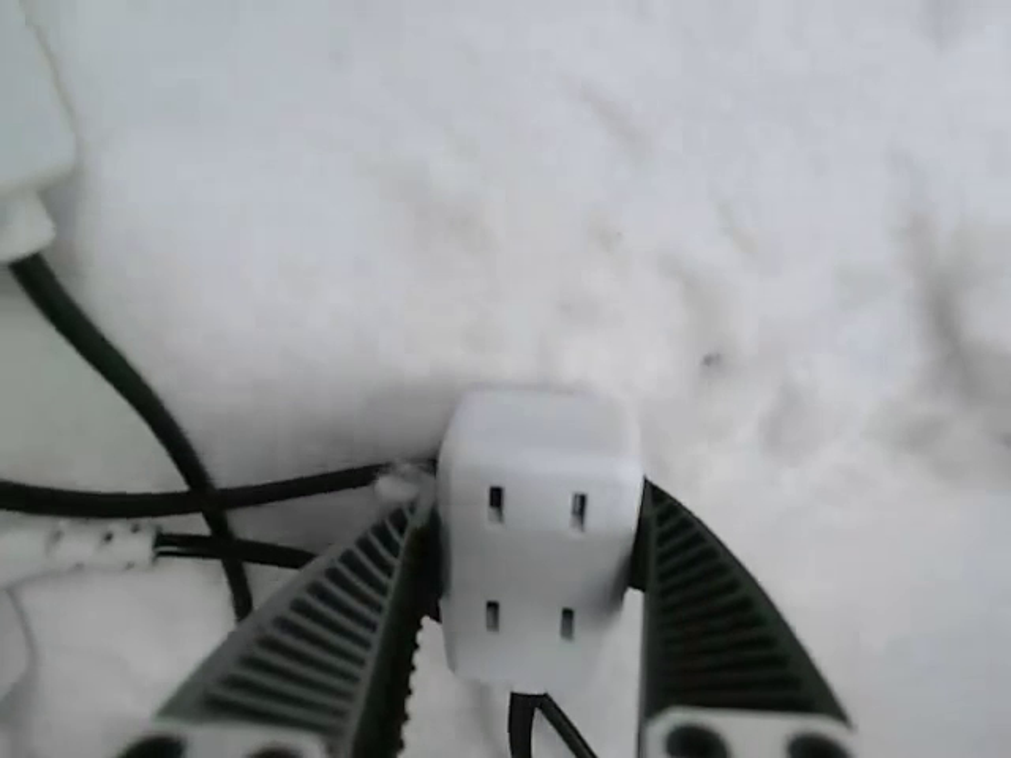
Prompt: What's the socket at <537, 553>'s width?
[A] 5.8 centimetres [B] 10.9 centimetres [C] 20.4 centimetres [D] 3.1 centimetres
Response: [D]

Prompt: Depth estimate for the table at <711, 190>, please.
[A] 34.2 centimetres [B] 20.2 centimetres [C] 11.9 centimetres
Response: [C]

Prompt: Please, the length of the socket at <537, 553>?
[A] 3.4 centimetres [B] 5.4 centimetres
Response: [B]

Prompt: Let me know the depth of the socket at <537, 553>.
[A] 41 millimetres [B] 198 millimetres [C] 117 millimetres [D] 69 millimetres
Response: [C]

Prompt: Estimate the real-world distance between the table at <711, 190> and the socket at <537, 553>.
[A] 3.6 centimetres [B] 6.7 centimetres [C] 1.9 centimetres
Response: [B]

